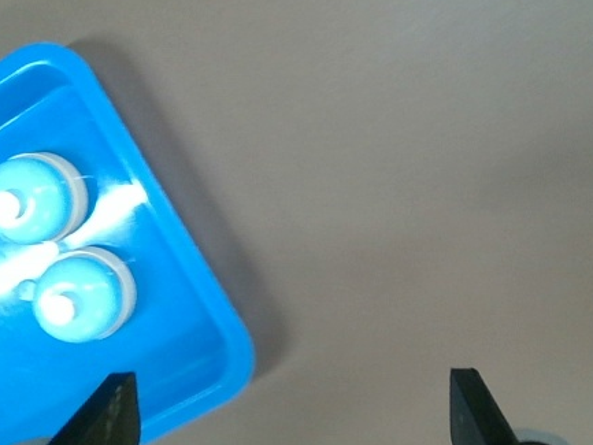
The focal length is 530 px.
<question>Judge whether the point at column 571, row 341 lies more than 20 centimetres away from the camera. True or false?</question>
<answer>true</answer>
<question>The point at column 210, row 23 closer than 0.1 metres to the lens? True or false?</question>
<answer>false</answer>
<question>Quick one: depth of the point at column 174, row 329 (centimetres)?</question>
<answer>Depth: 38.6 centimetres.</answer>
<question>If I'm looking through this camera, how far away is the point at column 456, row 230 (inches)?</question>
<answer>Roughly 13.7 inches.</answer>
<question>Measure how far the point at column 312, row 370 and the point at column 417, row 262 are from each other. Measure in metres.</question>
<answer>Straight line: 0.106 metres.</answer>
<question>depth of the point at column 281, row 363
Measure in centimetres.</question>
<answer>Maybe 38.2 centimetres.</answer>
